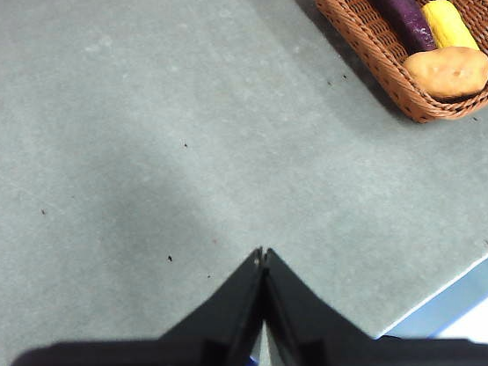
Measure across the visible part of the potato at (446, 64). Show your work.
Physical size ~ 5.5 cm
Opposite edges: (443, 47), (452, 97)
Apparent size = sqrt((452 - 443)**2 + (97 - 47)**2) = 51 px
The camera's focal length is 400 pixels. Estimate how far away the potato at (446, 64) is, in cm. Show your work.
Distance from the camera = focal length * physical size / apparent size = 400 * 5.5 / 51 = 43.1 cm
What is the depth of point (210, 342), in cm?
6.1
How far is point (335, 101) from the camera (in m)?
0.47
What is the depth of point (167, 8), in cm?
50.0
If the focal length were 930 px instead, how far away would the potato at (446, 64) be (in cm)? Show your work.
Distance from the camera = focal length * physical size / apparent size = 930 * 5.5 / 51 = 100.3 cm
